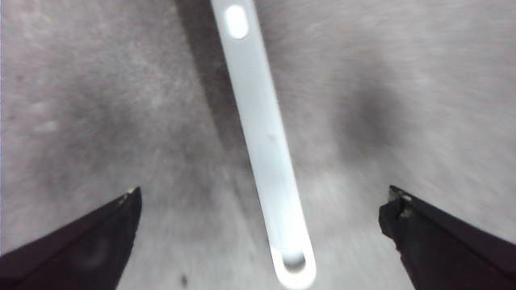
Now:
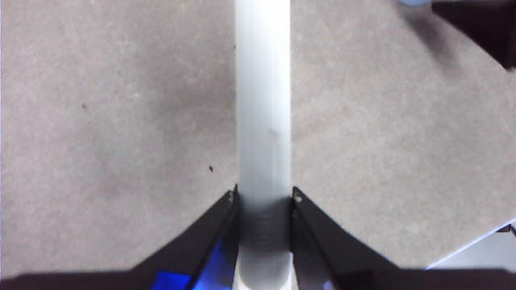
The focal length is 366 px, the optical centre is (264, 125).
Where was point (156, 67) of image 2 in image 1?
[97, 69]
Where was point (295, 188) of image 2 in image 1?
on the gripper
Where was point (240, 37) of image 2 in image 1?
moved
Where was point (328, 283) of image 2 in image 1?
on the gripper
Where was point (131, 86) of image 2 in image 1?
[48, 106]
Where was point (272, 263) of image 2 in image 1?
moved
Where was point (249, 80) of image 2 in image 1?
moved
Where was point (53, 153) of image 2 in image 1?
out of view
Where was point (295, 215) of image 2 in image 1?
on the gripper
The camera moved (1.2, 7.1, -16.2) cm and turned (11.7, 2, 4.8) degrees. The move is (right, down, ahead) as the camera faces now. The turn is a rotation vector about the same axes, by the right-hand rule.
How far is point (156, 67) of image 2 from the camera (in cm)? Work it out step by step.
Same point in image 1: (97, 69)
Lens distortion: small
With the camera's turn undone = (97, 69) rotated by (-11.7, -2, -4.8) degrees = (81, 159)
Disparity in y = 159 - 67 = 92 px
Pixels from centre = 159 - 125 = 34 px
Depth = (focal length * move down - pixels from centre * move ahead) / disparity = (366 * 7.1 - 34 * (-16.2)) / 92 = (2598.6 - (-550.8)) / 92 = 3149.4 / 92 = 34.2 cm
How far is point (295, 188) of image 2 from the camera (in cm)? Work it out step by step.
Same point in image 1: it moves with the camera, so can't triangulate
Depth: about 13.7 cm
